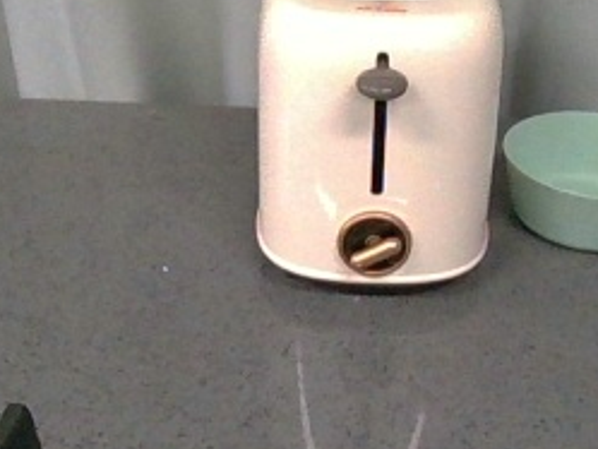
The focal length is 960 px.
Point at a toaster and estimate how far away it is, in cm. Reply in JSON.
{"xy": [380, 75], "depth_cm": 45.1}
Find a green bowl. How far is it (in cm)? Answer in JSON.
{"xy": [572, 200], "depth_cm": 56.7}
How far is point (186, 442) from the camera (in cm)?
44.5
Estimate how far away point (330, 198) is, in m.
0.50
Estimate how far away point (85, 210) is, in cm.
63.1
